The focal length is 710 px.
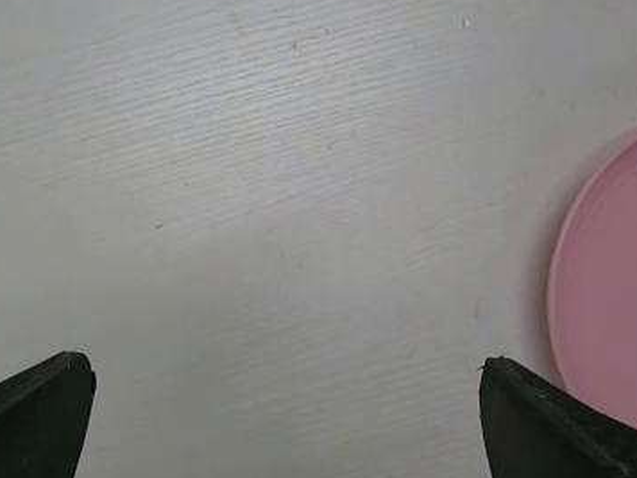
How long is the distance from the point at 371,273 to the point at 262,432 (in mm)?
100

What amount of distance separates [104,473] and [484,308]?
8.49 inches

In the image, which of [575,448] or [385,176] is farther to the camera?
[385,176]

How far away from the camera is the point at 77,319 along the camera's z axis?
0.353 meters

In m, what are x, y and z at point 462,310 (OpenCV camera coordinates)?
(0.076, 0.038, 0.371)

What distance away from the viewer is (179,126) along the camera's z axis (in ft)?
1.187

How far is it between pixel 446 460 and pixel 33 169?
262mm

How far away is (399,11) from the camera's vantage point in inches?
14.74

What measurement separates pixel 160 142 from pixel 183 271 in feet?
0.218

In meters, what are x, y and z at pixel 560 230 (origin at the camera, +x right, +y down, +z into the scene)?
(0.126, -0.004, 0.367)

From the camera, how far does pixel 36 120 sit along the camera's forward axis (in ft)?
1.167

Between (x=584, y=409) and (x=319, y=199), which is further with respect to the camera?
(x=319, y=199)

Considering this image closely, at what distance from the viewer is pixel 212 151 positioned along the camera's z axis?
363mm

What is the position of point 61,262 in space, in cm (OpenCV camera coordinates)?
(-13.0, 1.2, 35.4)

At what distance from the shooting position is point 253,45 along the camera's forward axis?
367 mm

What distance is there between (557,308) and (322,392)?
131 millimetres

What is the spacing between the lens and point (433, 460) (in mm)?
366

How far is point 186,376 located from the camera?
1.170 ft

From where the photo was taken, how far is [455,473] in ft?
1.203

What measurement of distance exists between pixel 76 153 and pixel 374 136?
15.3cm

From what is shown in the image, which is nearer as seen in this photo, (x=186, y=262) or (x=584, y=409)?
(x=584, y=409)
